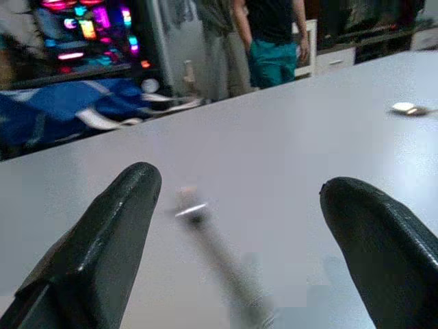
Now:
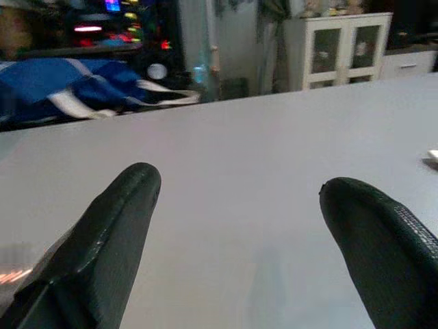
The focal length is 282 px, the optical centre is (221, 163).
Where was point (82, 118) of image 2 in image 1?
[108, 130]
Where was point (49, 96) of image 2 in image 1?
[77, 114]
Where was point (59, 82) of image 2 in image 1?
[84, 101]
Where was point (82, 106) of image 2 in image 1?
[106, 119]
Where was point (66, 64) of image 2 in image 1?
[85, 85]
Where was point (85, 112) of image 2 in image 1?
[110, 124]
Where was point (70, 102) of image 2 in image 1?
[95, 117]
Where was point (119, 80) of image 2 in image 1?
[125, 95]
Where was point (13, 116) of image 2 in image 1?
[43, 136]
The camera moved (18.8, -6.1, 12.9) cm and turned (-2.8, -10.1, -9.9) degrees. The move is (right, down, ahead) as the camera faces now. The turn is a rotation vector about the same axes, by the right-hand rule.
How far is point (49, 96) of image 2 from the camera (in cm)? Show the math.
In image 1: (77, 114)
Lens distortion: small
Without the rotation = (77, 114) rotated by (2.8, 10.1, 9.9) degrees = (144, 85)
Shift in x = 144 − 49 = 95 px
Pixels from centre = 144 − 221 = -77 px
Depth = (focal length × move right − pixels from centre × move ahead) ÷ shift = (282 × 18.8 − (-77) × 12.9) ÷ 95 = (5301.6 − (-993.3)) ÷ 95 = 6294.9 ÷ 95 = 66.3 cm
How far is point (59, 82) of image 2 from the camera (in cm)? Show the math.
In image 1: (84, 101)
Lens distortion: small
Without the rotation = (84, 101) rotated by (2.8, 10.1, 9.9) degrees = (152, 73)
Shift in x = 152 − 59 = 93 px
Pixels from centre = 152 − 221 = -69 px
Depth = (focal length × move right − pixels from centre × move ahead) ÷ shift = (282 × 18.8 − (-69) × 12.9) ÷ 93 = (5301.6 − (-890.1)) ÷ 93 = 6191.7 ÷ 93 = 66.6 cm
